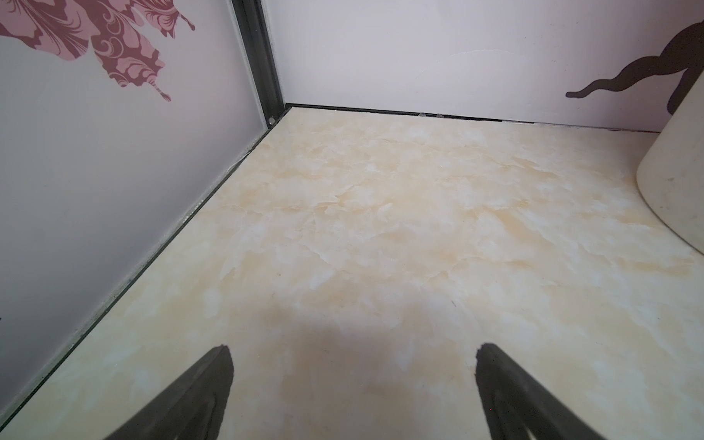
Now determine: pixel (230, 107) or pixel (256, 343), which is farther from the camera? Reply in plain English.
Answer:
Of pixel (230, 107) and pixel (256, 343), the camera is farther from pixel (230, 107).
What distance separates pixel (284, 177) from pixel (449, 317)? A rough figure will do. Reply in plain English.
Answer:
Between pixel (284, 177) and pixel (449, 317), the distance is 22cm.
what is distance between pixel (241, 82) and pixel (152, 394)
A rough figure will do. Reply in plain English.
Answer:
Going straight from pixel (241, 82) to pixel (152, 394) covers 39cm.
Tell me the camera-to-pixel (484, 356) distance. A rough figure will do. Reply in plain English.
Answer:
The estimated depth of pixel (484, 356) from the camera is 16cm.
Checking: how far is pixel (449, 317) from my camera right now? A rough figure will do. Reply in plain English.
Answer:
From where the picture was taken, pixel (449, 317) is about 19cm away.
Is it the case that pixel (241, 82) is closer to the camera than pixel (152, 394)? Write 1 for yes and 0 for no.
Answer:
0
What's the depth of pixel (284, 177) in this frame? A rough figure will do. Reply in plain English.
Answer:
From the viewpoint of this photo, pixel (284, 177) is 31cm away.
